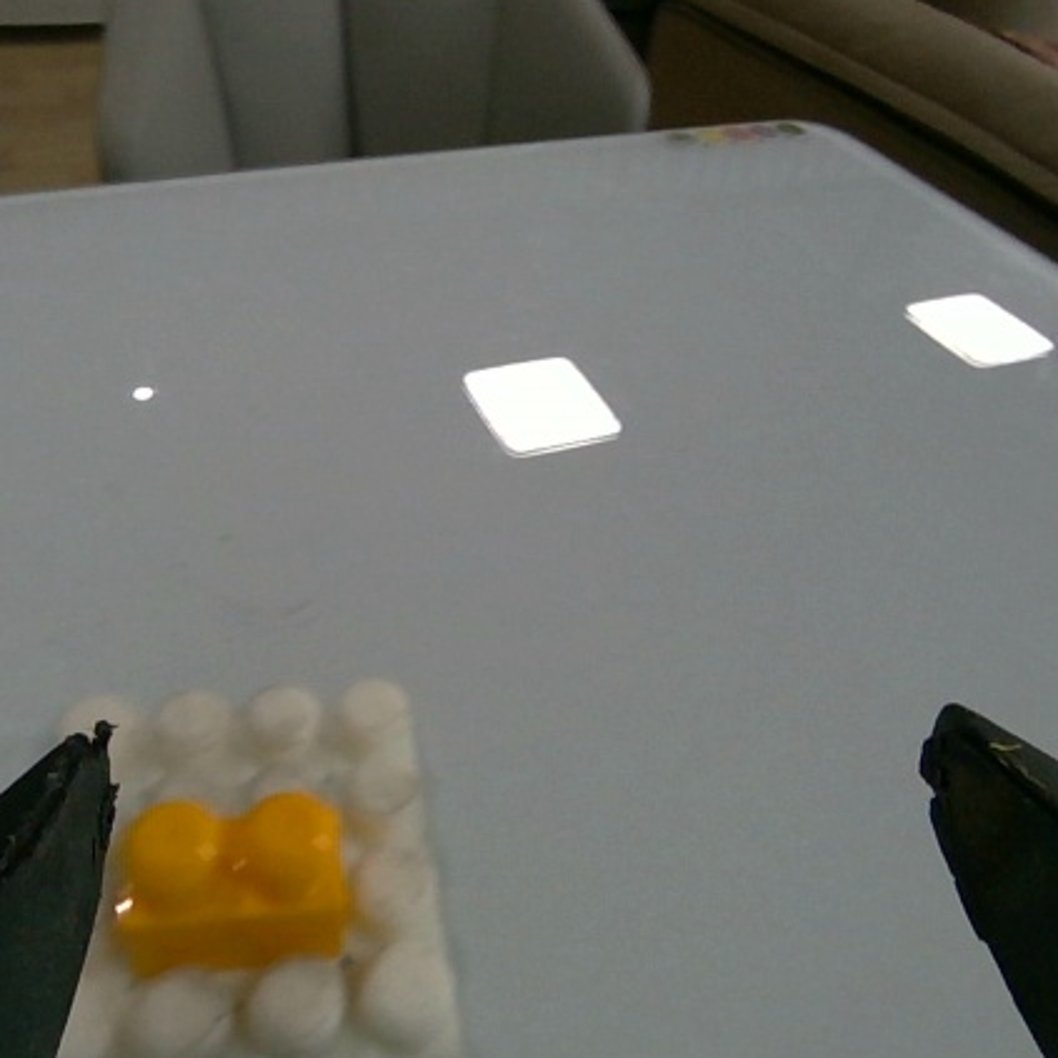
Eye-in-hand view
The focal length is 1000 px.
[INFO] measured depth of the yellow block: 255mm
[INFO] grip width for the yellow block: 39mm
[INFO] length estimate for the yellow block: 58mm
